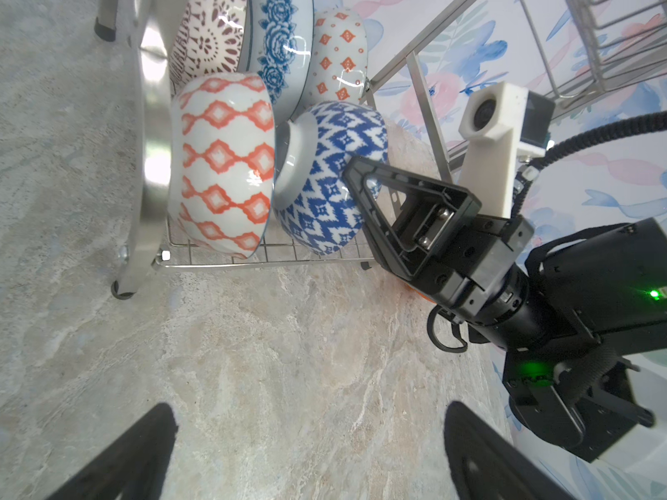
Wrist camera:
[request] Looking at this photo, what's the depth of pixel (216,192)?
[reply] 143 millimetres.
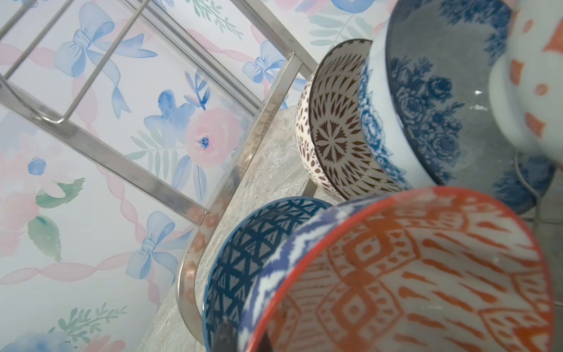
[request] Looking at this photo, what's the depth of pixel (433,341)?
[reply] 131 millimetres.
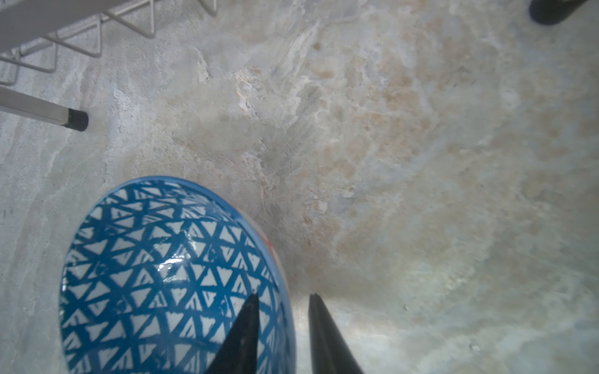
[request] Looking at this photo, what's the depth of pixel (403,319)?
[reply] 114 millimetres.
